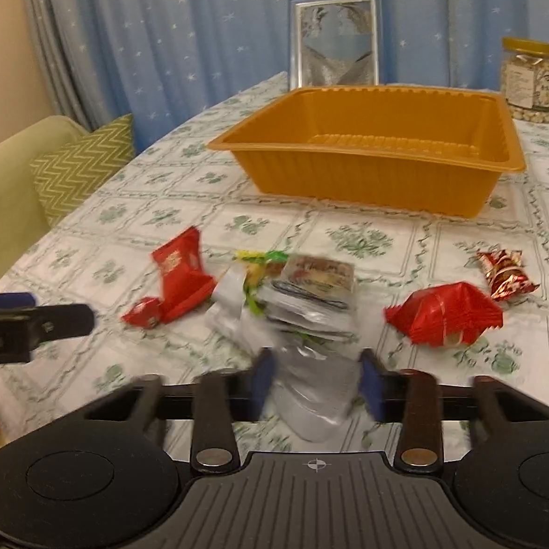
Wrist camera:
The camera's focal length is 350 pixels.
<question>How wide should I open the fingers to get around the red pyramid packet at (446, 314)?</question>
<answer>around 28 millimeters</answer>
<question>Is the red-gold candy at (507, 274) or the red pyramid packet at (446, 314) the nearer one?</question>
<answer>the red pyramid packet</answer>
<question>Compare the depth of the large red packet at (182, 272) and the silver foil packet at (313, 347); which is closer to the camera?</question>
<answer>the silver foil packet</answer>
